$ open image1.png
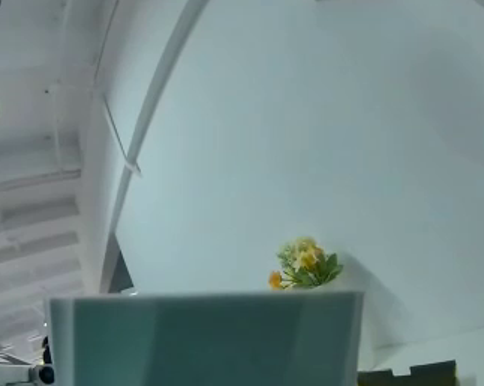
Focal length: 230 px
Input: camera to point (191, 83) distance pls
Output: 981 mm
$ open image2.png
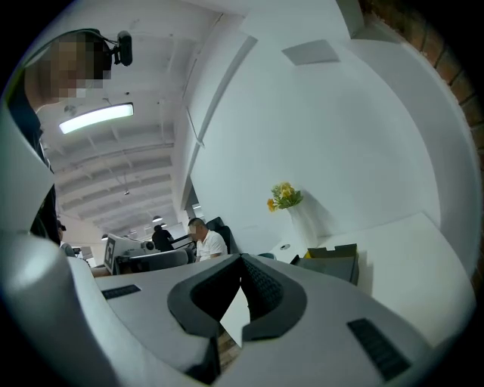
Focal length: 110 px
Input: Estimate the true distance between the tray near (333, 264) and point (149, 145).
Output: 3441 mm
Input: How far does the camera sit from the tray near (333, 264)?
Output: 243 mm
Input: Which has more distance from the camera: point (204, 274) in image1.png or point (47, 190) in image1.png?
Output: point (47, 190) in image1.png
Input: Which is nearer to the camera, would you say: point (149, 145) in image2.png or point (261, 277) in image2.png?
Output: point (261, 277) in image2.png
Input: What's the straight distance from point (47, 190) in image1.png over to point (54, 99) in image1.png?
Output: 1670 mm
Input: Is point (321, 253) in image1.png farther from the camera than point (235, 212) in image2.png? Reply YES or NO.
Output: NO
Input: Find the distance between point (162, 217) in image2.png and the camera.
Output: 4976 mm
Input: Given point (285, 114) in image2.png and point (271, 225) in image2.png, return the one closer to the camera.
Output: point (285, 114) in image2.png
